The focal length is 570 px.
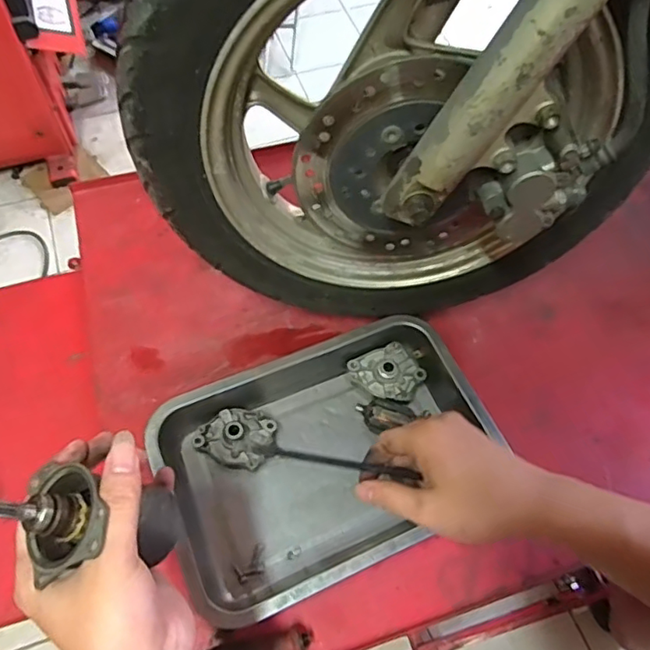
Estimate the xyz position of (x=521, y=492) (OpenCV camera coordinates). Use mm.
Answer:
(127, 108, 371)

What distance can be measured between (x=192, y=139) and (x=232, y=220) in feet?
0.288

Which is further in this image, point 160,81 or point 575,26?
point 160,81

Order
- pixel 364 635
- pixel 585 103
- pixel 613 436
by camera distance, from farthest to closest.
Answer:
pixel 613 436
pixel 364 635
pixel 585 103

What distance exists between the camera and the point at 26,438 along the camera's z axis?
0.585 meters

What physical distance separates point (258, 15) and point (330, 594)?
1.531 feet

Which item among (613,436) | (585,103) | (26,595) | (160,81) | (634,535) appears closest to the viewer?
(26,595)

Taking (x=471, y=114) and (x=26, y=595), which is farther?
(x=471, y=114)

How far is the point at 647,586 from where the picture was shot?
0.348 m

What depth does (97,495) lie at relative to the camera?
1.006 ft

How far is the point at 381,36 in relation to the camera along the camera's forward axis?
0.438 m

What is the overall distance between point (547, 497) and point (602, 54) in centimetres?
31.0

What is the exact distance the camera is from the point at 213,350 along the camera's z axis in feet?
2.102

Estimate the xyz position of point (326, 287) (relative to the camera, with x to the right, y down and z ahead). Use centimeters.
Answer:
(0.1, -3.9, 58.9)

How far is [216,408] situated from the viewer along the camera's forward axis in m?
0.580

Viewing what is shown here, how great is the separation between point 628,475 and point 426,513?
1.015 feet

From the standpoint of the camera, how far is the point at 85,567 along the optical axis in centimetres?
29.5

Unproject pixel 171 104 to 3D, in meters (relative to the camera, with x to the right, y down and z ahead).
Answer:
(-0.112, -0.160, 0.416)

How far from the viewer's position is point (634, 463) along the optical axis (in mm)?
585

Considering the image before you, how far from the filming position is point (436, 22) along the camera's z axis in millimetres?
486

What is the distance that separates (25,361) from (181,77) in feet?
1.257

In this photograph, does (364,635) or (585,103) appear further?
(364,635)
